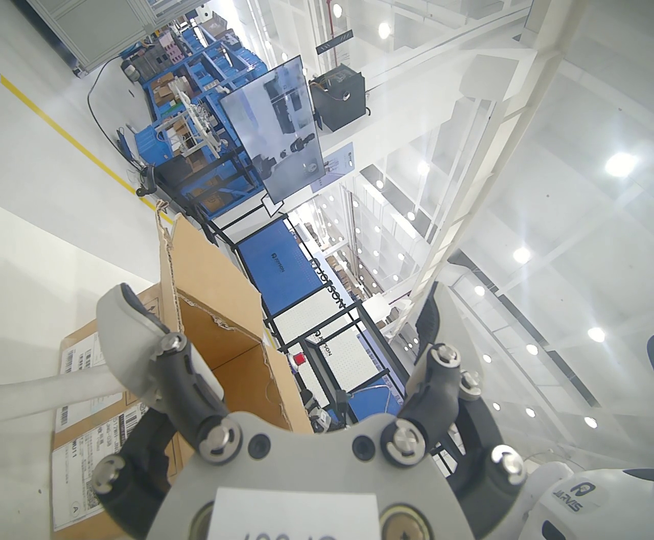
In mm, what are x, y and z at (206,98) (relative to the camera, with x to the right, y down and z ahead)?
(-1752, -2897, 3880)

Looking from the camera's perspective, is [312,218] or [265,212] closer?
[265,212]

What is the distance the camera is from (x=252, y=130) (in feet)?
7.36

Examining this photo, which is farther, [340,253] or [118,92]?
[340,253]

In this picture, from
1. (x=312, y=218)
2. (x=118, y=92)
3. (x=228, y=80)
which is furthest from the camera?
(x=312, y=218)

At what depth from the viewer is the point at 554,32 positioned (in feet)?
4.80

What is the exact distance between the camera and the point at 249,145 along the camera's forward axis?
2.35m

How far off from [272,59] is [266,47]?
0.975ft

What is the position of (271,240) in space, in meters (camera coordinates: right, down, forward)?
(-0.733, -0.613, 4.327)

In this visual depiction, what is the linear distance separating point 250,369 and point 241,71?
5.16 meters

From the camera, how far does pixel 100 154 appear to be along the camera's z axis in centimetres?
182.6

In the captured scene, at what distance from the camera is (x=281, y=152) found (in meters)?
2.54

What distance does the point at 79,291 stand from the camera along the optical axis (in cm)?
36.4

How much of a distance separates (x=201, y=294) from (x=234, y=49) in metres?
6.17

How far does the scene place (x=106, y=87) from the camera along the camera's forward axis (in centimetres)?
264.3

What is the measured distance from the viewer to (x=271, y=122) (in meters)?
2.26

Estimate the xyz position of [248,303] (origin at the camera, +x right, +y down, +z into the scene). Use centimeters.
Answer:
(-13.4, 6.0, 50.9)

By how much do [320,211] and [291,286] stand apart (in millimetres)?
3387

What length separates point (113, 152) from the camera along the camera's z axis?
206.3cm

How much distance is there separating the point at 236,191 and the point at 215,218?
0.58 m

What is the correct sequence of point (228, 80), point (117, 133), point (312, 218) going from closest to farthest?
point (117, 133)
point (228, 80)
point (312, 218)

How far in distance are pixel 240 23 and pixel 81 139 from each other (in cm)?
609.1

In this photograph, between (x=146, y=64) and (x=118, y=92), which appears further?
(x=146, y=64)
